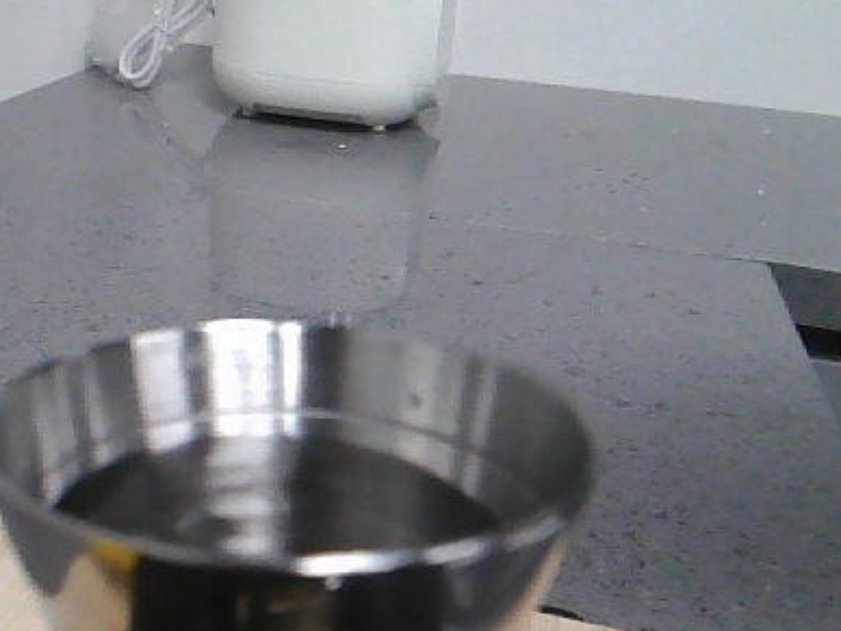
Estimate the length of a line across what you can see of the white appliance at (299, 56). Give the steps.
True size ≈ 21.0 cm
Opposite edges: (213, 56), (447, 56)
Size in the image = 447 − 213 = 234 px
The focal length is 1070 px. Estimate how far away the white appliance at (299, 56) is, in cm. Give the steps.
Depth = focal length × true size / size in the image = 1070 × 21.0 / 234 = 96.0 cm
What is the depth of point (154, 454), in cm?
10.1
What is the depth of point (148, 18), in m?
1.082
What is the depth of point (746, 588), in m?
0.378
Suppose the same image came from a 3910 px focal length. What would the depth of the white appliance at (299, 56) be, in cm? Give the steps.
Depth = focal length × true size / size in the image = 3910 × 21.0 / 234 = 350.9 cm
